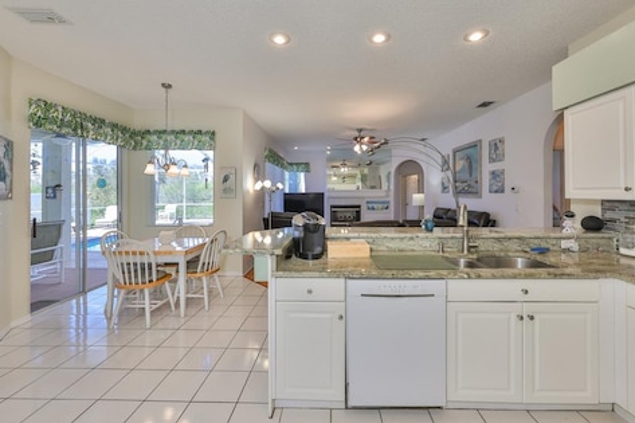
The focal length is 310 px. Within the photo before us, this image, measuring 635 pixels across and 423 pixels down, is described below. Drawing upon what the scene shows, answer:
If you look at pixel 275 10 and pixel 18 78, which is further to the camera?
pixel 18 78

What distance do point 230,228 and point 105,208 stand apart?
183 cm

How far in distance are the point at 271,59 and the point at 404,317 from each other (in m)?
2.61

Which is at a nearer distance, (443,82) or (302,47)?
(302,47)

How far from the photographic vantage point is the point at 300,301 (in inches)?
77.1

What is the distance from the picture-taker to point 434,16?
2.23 meters

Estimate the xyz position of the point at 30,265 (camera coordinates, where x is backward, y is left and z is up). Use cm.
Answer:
(-345, 308, -56)

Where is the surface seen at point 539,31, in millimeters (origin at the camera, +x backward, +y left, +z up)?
(-2450, -1833, 1494)

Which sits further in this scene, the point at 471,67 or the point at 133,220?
the point at 133,220

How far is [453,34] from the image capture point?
2.50 meters

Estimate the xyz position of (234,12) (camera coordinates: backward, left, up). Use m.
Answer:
(-2.20, 0.61, 1.47)

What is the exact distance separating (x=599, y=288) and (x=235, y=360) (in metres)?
2.58

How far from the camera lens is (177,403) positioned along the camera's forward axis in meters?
2.12

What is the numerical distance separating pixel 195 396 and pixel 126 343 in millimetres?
1214

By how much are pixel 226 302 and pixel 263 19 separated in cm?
320

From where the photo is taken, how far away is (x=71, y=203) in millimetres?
4152

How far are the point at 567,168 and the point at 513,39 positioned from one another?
120 cm

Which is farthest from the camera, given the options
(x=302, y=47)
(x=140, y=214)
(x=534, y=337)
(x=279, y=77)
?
(x=140, y=214)

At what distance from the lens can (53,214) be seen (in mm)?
4035

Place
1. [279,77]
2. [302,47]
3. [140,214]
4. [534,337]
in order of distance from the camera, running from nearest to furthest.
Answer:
1. [534,337]
2. [302,47]
3. [279,77]
4. [140,214]

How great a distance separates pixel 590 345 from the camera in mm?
1876

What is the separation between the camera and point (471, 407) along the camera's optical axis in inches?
78.7

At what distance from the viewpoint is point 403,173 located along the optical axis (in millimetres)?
9900
